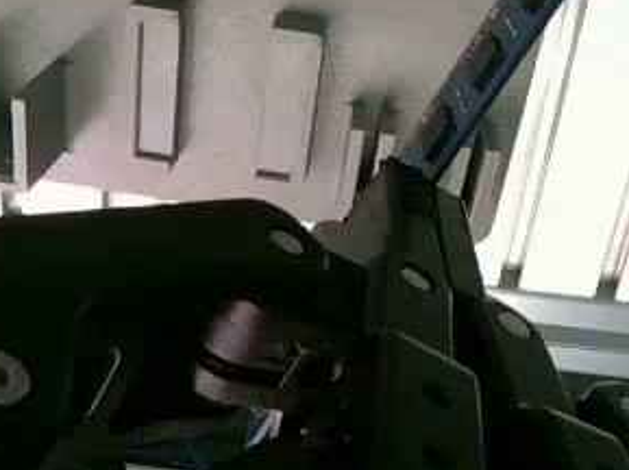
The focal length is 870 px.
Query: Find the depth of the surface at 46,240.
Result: Roughly 9.6 centimeters from the viewpoint.
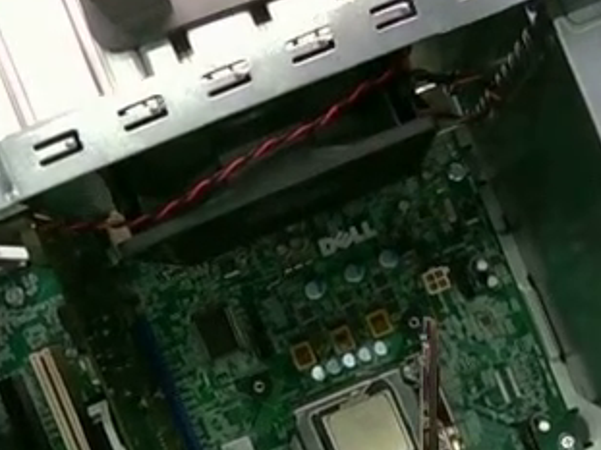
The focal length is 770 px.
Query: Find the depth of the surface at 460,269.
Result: Roughly 34.0 centimeters from the viewpoint.
